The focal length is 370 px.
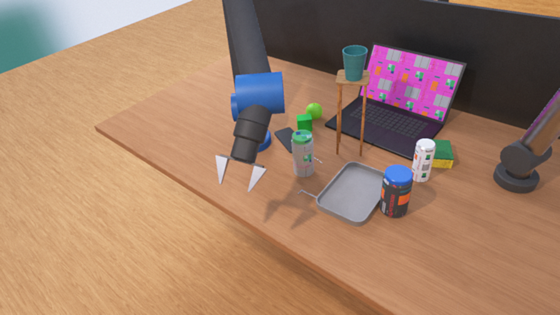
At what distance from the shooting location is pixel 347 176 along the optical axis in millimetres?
1182

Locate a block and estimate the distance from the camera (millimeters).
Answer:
(304, 122), 1360 millimeters

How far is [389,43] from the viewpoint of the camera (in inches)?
59.15

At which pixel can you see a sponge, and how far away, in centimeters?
(442,154), 116.8 centimeters

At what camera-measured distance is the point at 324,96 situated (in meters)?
1.574

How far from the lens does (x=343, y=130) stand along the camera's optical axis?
1.358 metres

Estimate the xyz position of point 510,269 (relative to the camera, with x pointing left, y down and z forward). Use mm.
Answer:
(-553, 267, 893)

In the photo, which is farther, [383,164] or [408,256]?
[383,164]

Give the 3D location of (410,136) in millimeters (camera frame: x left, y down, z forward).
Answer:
(-455, -73, 1296)

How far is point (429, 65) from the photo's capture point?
1.335 metres

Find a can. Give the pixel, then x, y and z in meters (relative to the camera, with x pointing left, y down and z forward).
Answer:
(423, 160), at (-0.415, 0.008, 1.079)

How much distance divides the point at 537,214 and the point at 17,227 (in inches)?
106.35

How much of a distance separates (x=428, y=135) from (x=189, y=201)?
5.195ft

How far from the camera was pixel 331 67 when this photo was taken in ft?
5.781

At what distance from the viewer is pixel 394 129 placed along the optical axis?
1.337 metres

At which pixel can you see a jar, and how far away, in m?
(395, 190), 0.969 m

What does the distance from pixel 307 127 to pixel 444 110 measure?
0.491 metres

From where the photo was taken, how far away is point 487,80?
133.5 cm

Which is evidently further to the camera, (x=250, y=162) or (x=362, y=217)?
(x=362, y=217)

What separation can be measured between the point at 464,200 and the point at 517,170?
16.2 centimetres
